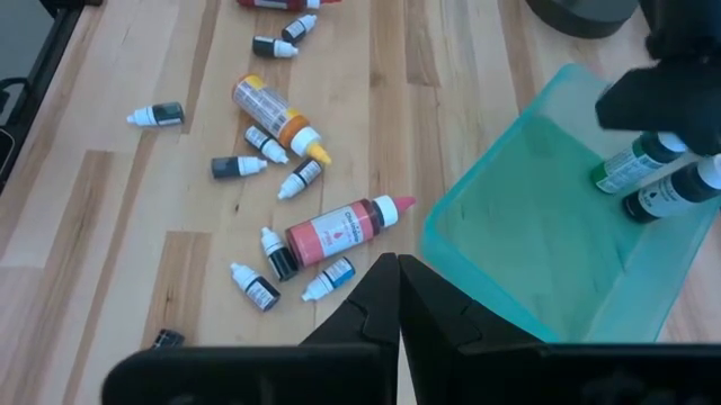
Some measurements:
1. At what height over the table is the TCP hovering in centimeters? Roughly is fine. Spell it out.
Twenty-two centimetres.
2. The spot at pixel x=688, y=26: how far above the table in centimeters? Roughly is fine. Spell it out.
Eighteen centimetres.
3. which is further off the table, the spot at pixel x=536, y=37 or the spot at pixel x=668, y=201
The spot at pixel x=668, y=201.
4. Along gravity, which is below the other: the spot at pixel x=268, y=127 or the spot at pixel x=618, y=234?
The spot at pixel x=618, y=234.
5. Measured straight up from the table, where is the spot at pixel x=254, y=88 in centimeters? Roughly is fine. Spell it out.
Four centimetres.
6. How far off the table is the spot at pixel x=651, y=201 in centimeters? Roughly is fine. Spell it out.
Four centimetres.
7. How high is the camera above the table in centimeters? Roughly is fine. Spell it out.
Thirty-two centimetres.
